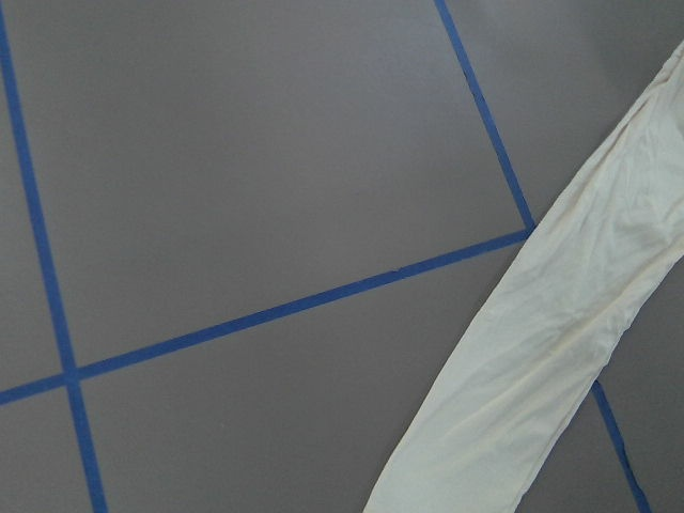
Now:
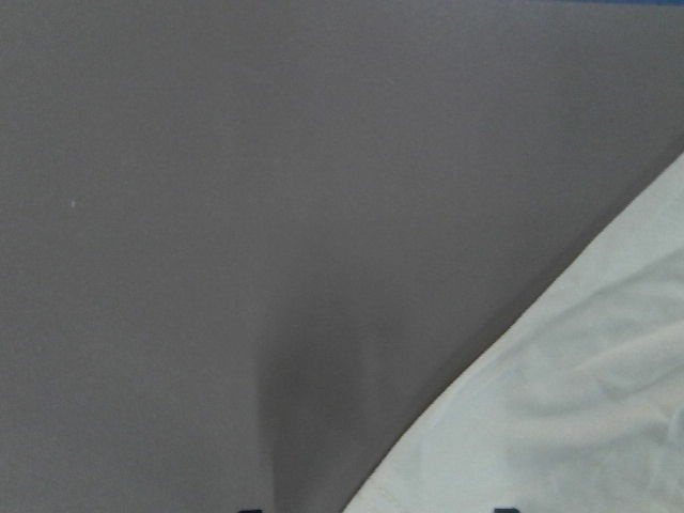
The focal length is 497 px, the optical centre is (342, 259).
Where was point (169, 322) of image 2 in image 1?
[271, 463]
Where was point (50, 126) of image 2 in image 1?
[208, 397]
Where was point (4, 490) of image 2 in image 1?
out of view
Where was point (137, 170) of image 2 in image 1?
[244, 404]
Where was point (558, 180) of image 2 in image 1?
[417, 356]
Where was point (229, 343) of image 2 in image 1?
[296, 466]
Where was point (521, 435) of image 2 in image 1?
[429, 474]
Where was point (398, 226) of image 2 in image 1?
[353, 396]
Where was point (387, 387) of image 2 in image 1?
[366, 467]
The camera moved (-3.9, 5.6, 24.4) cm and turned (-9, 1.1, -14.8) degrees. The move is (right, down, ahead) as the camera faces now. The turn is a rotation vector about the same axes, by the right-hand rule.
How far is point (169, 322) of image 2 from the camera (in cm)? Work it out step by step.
In image 1: (271, 463)
Lens distortion: small
Without the rotation = (271, 463) rotated by (9, -1.1, 14.8) degrees = (227, 353)
Disparity in x = 227 − 169 = 58 px
Pixels from centre = 227 − 342 = -115 px
Depth = (focal length × move right − pixels from centre × move ahead) / disparity = (497 × (-3.9) − (-115) × 24.4) / 58 = (-1938.3 − (-2806)) / 58 = 867.7 / 58 = 15.0 cm
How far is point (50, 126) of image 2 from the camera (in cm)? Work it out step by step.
In image 1: (208, 397)
Lens distortion: small
Without the rotation = (208, 397) rotated by (9, -1.1, 14.8) degrees = (181, 278)
Disparity in y = 278 − 126 = 152 px
Pixels from centre = 278 − 259 = 19 px
Depth = (focal length × move down − pixels from centre × move ahead) / disparity = (497 × 5.6 − 19 × 24.4) / 152 = (2783.2 − 463.6) / 152 = 2319.6 / 152 = 15.3 cm
